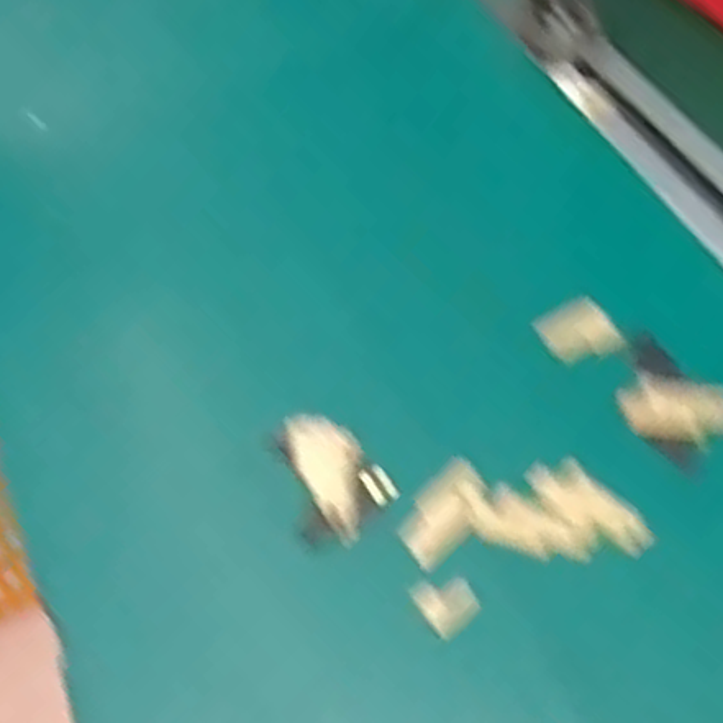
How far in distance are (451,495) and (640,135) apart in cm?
22.8

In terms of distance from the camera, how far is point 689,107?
23.38 inches

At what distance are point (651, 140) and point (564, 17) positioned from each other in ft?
0.261

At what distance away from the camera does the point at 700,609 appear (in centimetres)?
54.7

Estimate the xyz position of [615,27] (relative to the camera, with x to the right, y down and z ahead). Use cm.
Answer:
(13.2, -17.3, 60.9)

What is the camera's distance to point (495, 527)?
0.420 m

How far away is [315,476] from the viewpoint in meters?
0.429

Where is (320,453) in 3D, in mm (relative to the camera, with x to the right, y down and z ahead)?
(-15, 34, 436)

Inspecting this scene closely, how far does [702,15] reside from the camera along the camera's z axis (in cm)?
61.3

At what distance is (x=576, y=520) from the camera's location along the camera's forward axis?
0.414 m

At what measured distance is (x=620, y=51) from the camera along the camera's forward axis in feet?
1.932

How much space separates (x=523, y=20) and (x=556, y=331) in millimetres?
188

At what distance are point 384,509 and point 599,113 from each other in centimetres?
24.2

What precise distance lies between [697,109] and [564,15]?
83mm

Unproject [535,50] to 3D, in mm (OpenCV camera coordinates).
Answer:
(85, -152, 574)

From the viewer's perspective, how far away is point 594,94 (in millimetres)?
565

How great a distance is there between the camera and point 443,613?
396 millimetres
